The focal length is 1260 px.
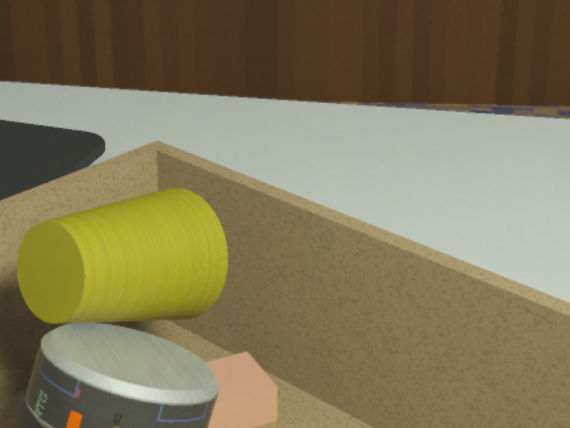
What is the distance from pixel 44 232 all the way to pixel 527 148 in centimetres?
56.8

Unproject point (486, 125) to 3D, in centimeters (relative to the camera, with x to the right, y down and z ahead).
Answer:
(17.7, -7.7, 110.5)

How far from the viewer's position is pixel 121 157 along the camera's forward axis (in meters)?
0.746

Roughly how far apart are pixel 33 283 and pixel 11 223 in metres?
0.097

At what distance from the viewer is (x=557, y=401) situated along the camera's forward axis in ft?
1.985

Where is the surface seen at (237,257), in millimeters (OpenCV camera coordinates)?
(-28, 25, 736)

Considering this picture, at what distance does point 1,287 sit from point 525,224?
0.409 metres

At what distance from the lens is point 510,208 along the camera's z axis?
0.957 m

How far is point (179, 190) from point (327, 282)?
100 millimetres

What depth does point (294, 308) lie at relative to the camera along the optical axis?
71.7 centimetres

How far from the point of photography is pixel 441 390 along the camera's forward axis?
2.155ft

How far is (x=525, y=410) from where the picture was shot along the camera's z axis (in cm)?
62.1

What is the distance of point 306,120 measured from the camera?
3.665 feet

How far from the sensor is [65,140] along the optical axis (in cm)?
105.2

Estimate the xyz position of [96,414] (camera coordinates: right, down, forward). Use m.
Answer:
(-0.081, 0.086, 0.546)

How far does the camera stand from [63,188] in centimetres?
71.1
